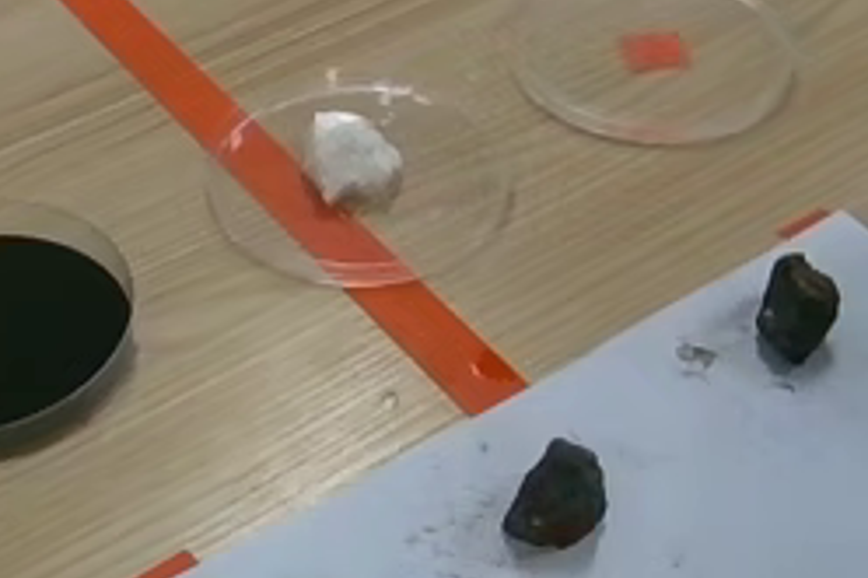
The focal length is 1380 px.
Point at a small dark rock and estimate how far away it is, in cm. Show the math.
Location: (561, 499)
Edge pixels: (540, 545), (587, 451)
Size in the image = sqrt((587 - 540)**2 + (545 - 451)**2) = 105 px
Physical size ~ 2.5 cm
Distance from the camera = focal length * physical size / size in the image = 1380 * 2.5 / 105 = 32.9 cm
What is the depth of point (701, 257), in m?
0.39
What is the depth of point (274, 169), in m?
0.42
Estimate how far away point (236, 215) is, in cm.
41.4
